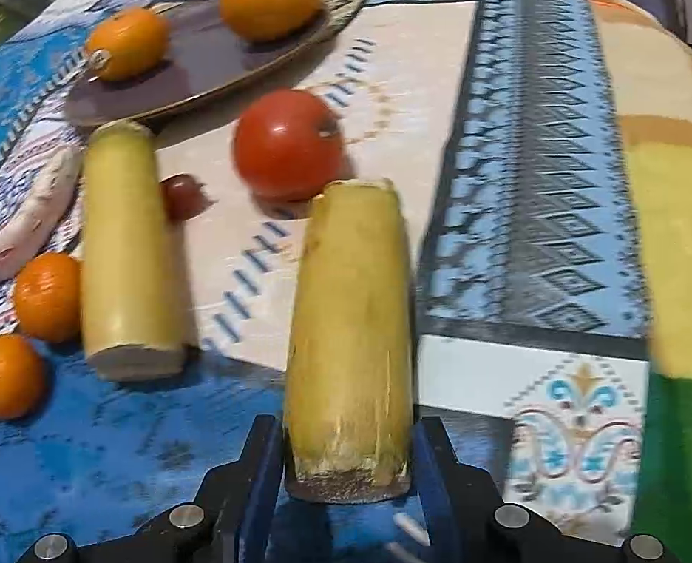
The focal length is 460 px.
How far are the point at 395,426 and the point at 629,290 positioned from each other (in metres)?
0.104

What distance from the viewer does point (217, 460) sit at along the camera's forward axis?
134mm

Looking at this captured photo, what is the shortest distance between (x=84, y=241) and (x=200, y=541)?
128 millimetres

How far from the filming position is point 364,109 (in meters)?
0.227

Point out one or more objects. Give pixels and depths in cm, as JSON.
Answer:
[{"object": "patterned tablecloth", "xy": [535, 141], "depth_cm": 19.6}]

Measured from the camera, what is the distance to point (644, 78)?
220mm

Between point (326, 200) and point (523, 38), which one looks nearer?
point (326, 200)

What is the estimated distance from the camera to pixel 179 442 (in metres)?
0.138

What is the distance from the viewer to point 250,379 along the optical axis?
0.151 m

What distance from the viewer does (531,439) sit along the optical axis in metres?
0.130

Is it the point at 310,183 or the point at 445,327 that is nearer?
the point at 445,327

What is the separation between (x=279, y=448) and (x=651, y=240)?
16.3cm

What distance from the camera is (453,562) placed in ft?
0.218

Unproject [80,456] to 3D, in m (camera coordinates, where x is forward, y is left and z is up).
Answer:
(0.135, 0.096, -0.060)

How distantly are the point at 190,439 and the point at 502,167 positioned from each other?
165 mm

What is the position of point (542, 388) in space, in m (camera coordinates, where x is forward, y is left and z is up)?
(0.138, -0.065, -0.034)

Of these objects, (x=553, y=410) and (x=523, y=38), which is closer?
(x=553, y=410)

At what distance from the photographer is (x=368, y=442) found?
0.107m
